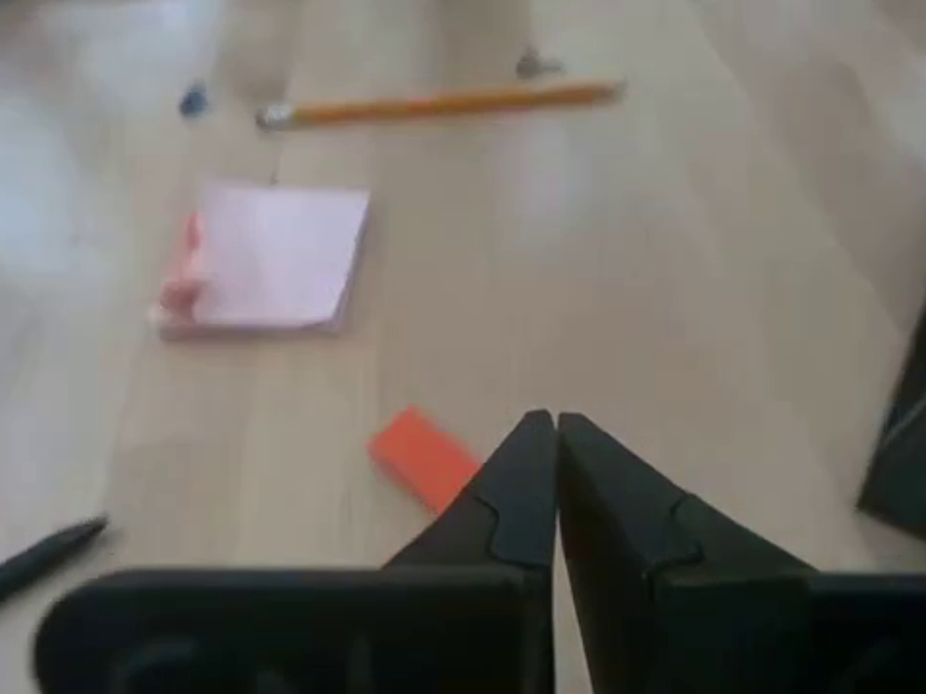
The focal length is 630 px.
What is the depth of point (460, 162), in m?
0.295
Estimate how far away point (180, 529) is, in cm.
19.8
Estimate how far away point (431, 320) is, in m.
0.240
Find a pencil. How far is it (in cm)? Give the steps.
Pixel: (587, 93)
Endpoints: (257, 118), (622, 90)
Size in the image = √((622 − 257)² + (118 − 90)²) = 366 px
Real size ≈ 19.0 cm
Distance = focal length × real size ÷ size in the image = 630 × 19.0 ÷ 366 = 32.7 cm
